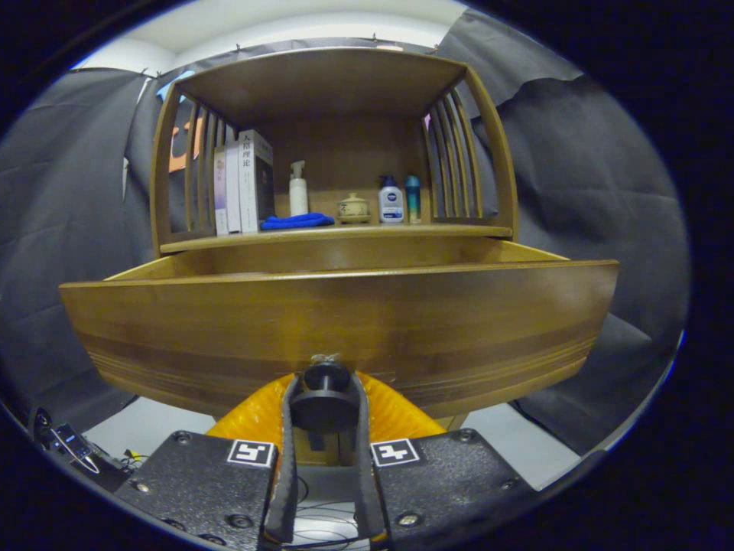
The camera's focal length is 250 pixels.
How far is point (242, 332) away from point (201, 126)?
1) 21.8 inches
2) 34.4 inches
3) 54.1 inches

1

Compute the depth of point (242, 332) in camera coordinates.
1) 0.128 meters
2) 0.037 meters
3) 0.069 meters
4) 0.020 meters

1

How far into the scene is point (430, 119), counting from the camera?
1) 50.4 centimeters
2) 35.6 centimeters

1

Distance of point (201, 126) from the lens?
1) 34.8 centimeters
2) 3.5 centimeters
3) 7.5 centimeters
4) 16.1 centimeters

1

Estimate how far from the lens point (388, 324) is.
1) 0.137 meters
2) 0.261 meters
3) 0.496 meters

1

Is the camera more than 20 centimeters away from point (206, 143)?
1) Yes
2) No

1

